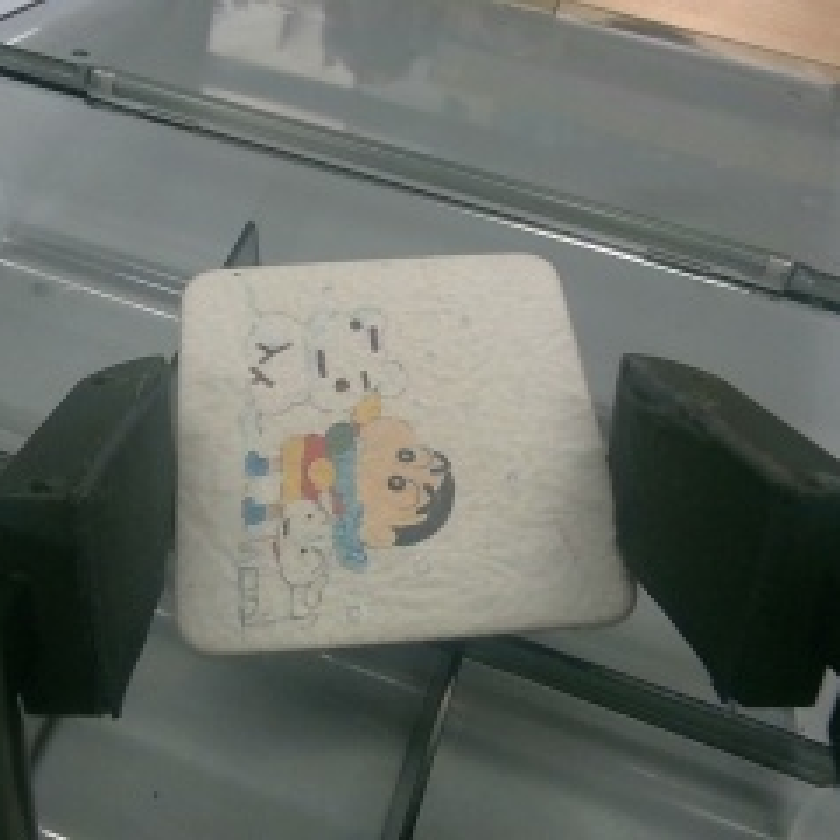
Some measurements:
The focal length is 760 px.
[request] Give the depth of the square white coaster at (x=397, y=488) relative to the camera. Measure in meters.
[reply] Around 0.089 m.
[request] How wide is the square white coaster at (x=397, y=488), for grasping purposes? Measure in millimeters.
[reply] Around 51 mm.
